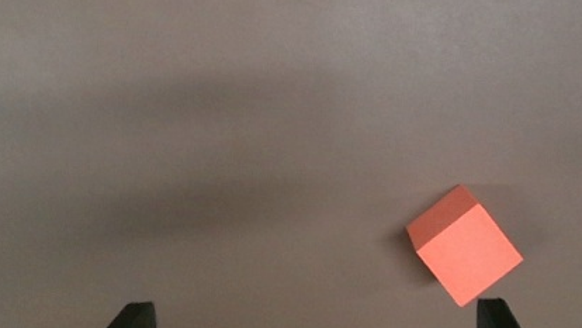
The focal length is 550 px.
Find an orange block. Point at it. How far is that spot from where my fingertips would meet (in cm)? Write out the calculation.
Where the fingertips would meet: pixel (318, 307), depth ≈ 16.4 cm
Orange block: pixel (458, 241), depth ≈ 41.9 cm
Forward = object depth - fingertip depth = 41.9 - 16.4 = 25.5 cm
Right of the fingertips ≈ 9.1 cm
Down from the fingertips ≈ 4.2 cm
Total distance = √(forward² + right² + down²) = √(25.5² + 9.1² + 4.2²) = 27.4 cm
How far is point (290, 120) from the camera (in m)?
0.46
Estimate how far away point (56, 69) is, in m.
0.45
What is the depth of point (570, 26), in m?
0.47
